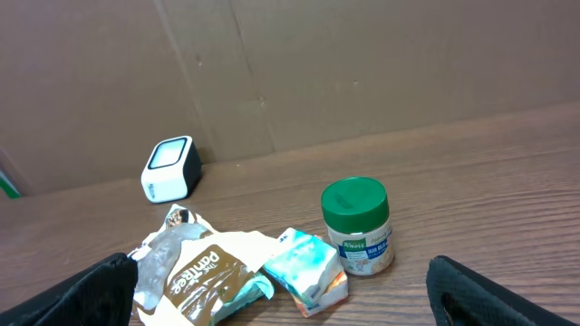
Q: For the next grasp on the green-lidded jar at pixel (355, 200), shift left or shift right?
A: right
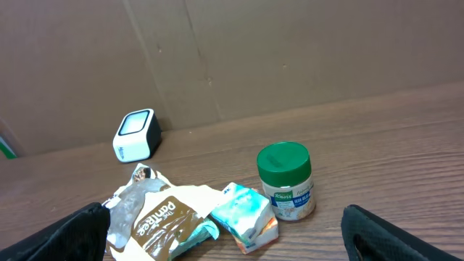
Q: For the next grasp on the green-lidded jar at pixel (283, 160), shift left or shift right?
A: right
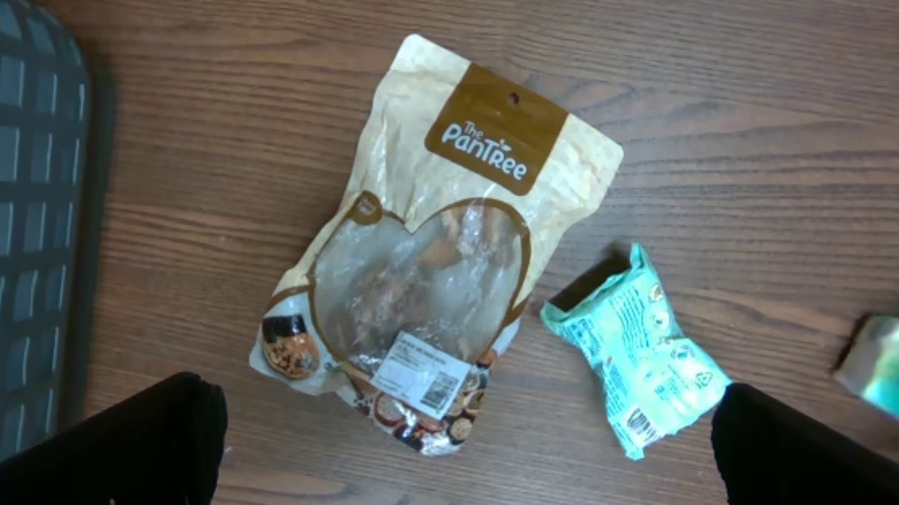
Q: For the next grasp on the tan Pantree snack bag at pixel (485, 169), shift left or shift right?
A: right
